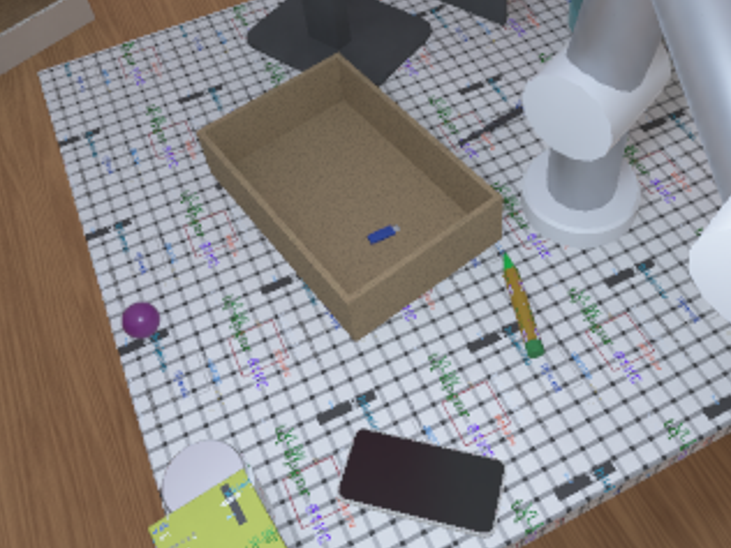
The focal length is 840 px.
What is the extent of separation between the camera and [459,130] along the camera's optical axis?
1.023 metres

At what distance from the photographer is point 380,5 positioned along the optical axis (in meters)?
1.155

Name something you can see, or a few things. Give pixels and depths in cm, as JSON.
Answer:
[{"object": "phone", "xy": [422, 482], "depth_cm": 78.3}, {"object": "marker", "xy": [521, 308], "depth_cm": 85.8}]

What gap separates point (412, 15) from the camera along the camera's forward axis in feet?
3.732

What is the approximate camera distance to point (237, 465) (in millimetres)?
694

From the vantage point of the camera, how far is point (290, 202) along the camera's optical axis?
3.226ft

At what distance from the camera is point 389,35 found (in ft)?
3.668

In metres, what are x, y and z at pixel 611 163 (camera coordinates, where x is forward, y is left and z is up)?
(0.836, -0.251, 0.113)

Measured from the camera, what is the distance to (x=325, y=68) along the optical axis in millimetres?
1008

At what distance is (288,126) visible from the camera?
3.407 feet

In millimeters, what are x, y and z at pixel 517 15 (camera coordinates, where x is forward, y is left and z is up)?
(1132, -211, 361)

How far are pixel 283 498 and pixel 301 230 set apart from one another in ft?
0.982
